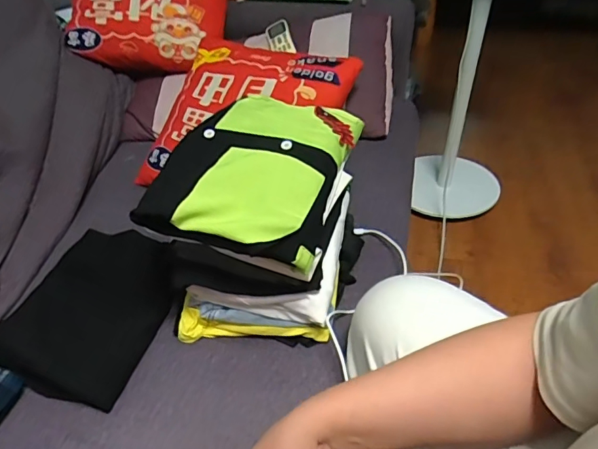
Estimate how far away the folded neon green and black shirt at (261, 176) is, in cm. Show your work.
Edges: (132, 211), (312, 274)
True size ≈ 25.7 cm
Size in the image = √((312 - 132)² + (274 - 211)²) = 191 px
Focal length ≈ 470 px
Distance = focal length × true size / size in the image = 470 × 25.7 / 191 = 63.2 cm
